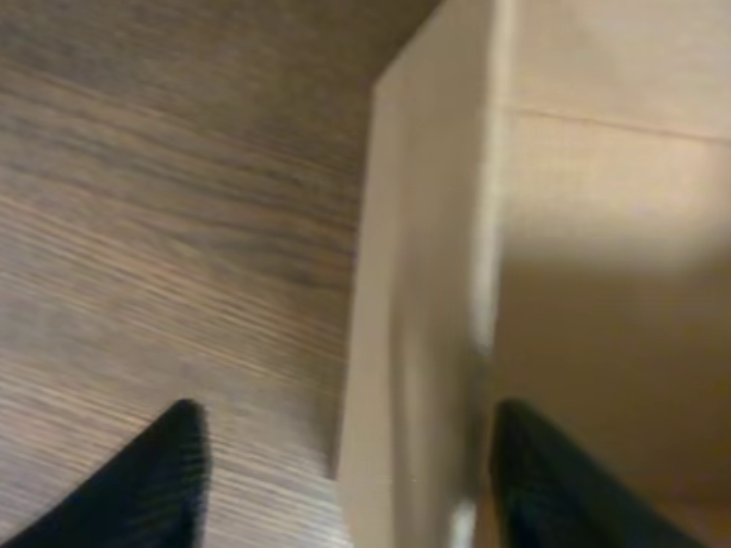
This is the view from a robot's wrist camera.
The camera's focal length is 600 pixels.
<question>how much distance between gripper fingers and the box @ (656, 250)
Give it in mm. Leave out the unit.</question>
<answer>154</answer>
